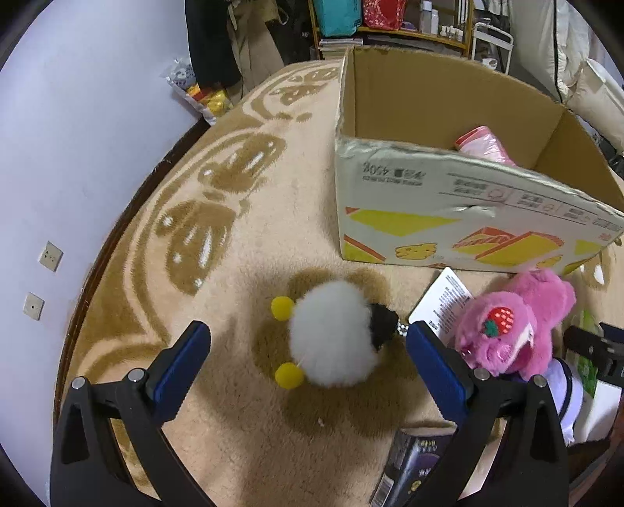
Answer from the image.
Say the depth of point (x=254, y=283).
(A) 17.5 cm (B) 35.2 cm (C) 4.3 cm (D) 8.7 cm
(A) 17.5 cm

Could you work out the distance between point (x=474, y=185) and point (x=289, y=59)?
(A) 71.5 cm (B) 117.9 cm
(B) 117.9 cm

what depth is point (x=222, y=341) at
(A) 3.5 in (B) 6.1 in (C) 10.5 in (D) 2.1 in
(B) 6.1 in

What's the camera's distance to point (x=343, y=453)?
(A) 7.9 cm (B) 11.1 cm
(B) 11.1 cm

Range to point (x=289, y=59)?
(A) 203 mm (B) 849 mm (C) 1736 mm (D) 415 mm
(B) 849 mm

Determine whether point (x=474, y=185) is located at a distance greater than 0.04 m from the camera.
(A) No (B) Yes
(B) Yes

